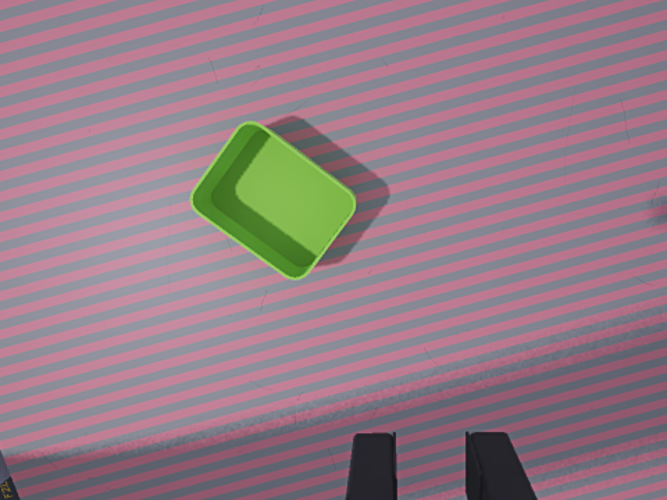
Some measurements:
In this image, the bin located at (273,200) sits on the gripper's left.
With respect to the gripper tips, the lateral displacement of pixel (607,34) is 17.5 centimeters to the right.
The end effector points straight at pixel (462,204) after shifting 5.4 centimeters to the right and 4.4 centimeters up.
Along the tool axis, the bin located at (273,200) sits beyond the tool tip by 32.6 centimeters.
To grasp pixel (334,343), the jaws have to slide left.
